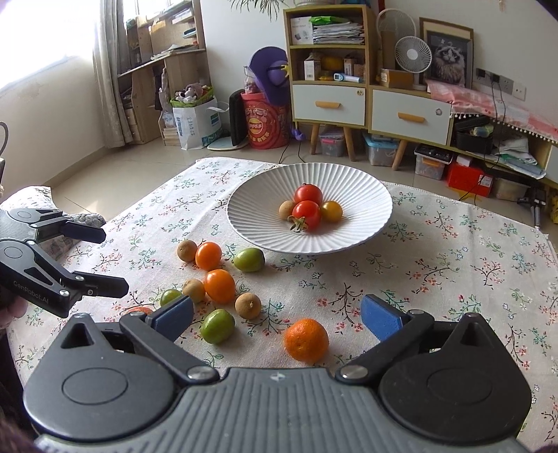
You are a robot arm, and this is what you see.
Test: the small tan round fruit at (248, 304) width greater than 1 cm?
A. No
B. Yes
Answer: B
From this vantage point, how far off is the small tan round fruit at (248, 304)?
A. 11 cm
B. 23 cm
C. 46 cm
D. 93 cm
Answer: B
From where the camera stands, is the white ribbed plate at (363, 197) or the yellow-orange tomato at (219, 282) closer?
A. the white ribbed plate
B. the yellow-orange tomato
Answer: B
